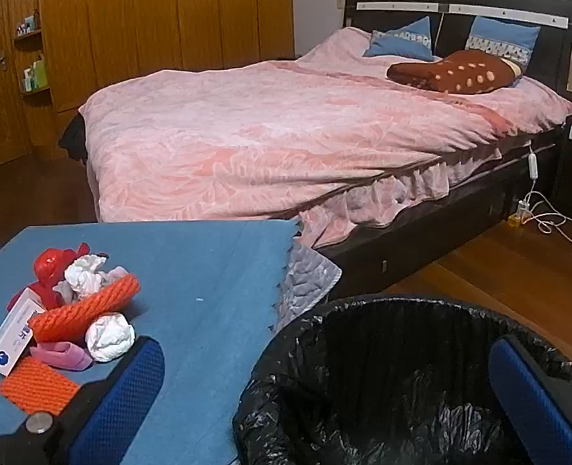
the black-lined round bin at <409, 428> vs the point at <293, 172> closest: the black-lined round bin at <409, 428>
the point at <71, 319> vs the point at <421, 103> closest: the point at <71, 319>
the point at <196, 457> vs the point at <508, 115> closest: the point at <196, 457>
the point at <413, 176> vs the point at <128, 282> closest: the point at <128, 282>
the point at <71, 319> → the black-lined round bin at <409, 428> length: 16.7 in
